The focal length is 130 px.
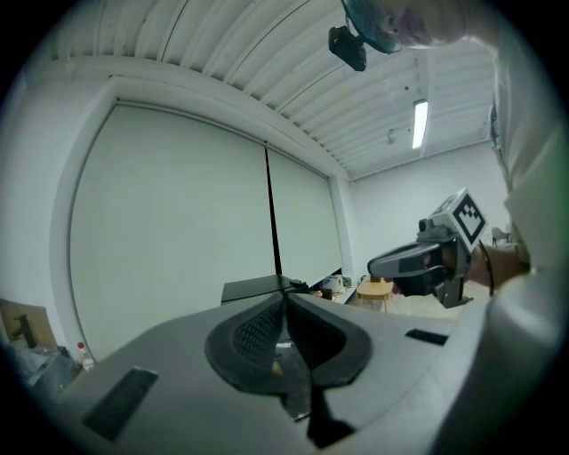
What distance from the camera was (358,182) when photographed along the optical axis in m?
3.438

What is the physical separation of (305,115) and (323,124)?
1.176 ft

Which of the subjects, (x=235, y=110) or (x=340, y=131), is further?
(x=340, y=131)

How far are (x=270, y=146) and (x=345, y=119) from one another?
1.256 m

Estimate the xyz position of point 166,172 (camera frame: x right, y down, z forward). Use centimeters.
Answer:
(-91.1, -42.9, 80.8)

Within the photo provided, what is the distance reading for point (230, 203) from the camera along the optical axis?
119.1 cm

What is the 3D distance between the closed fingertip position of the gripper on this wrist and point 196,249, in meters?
1.053

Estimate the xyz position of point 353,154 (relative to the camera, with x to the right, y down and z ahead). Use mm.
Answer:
(1555, -1645, 2586)

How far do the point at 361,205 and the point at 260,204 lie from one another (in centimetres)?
312.1

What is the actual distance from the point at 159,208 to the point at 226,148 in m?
0.891

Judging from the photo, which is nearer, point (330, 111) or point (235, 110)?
point (235, 110)

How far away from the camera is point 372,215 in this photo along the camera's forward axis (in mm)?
3200

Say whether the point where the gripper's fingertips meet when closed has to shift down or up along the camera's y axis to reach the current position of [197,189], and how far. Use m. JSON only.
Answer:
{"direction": "up", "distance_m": 0.370}

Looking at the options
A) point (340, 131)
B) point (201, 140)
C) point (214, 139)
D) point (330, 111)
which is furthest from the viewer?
point (340, 131)

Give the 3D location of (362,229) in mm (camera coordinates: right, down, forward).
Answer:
(2158, 57, 3385)

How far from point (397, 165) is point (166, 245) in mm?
4600

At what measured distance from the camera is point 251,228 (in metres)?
1.312

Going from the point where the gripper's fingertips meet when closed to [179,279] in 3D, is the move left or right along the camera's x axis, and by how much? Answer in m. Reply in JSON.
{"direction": "left", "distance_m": 0.749}

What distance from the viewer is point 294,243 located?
5.609ft

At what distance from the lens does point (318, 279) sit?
6.430 ft

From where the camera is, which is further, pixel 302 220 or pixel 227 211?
pixel 302 220

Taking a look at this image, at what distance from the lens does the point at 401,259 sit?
0.140 meters

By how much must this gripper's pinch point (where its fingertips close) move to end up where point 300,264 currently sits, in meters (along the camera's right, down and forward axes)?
(0.205, 0.427, 1.600)

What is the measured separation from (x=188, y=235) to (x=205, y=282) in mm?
384

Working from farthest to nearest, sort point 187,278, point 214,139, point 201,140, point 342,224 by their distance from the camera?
point 342,224, point 214,139, point 201,140, point 187,278

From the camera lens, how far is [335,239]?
2.658m

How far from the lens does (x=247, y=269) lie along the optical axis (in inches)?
47.26
